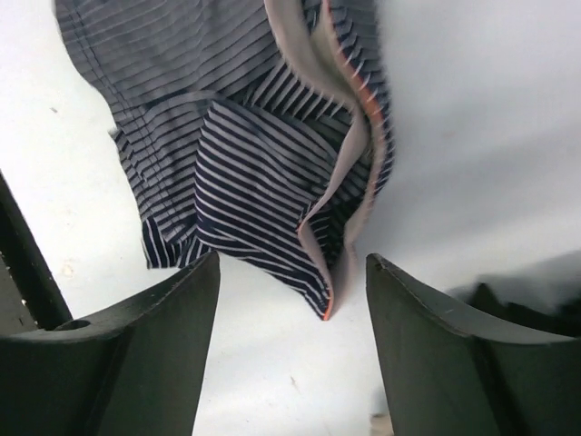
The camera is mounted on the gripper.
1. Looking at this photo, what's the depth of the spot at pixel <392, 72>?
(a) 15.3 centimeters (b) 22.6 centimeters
(b)
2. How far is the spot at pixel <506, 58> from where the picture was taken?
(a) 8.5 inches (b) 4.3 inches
(a)
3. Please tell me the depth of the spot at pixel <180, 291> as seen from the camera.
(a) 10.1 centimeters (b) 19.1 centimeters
(a)
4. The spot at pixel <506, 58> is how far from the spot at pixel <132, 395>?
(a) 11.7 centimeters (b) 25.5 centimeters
(b)
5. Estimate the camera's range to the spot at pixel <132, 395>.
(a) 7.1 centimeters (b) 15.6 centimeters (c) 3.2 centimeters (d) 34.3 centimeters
(a)
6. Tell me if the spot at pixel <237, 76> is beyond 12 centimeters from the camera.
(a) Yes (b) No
(a)
